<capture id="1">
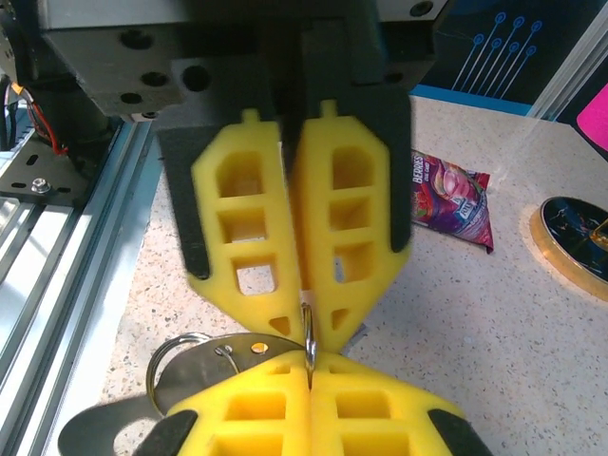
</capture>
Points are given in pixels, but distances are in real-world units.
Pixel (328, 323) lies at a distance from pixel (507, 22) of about 29.7 in.
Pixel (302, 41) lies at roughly 3.2 in from the camera.
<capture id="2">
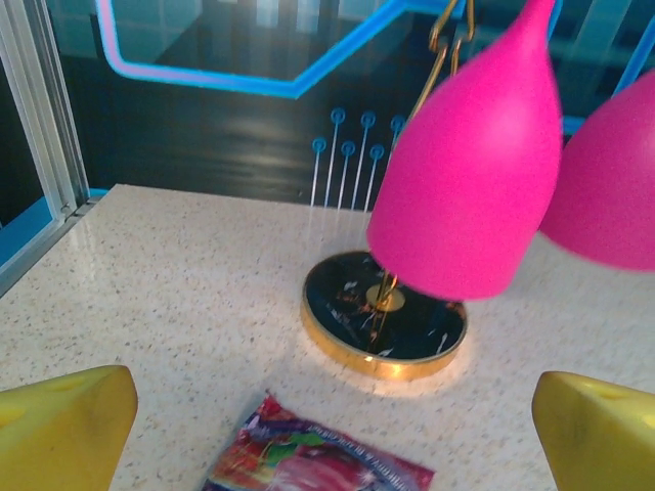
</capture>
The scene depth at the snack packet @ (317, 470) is 8.9 in.
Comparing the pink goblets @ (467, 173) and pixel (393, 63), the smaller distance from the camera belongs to the pink goblets @ (467, 173).
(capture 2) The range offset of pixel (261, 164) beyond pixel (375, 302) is 6.1 in.
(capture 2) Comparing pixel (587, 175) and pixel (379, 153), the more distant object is pixel (379, 153).
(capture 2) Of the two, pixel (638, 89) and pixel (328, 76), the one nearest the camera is pixel (638, 89).
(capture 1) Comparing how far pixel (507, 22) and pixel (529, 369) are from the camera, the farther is pixel (507, 22).
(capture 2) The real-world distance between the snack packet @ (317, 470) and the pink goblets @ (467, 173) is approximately 7.2 in.
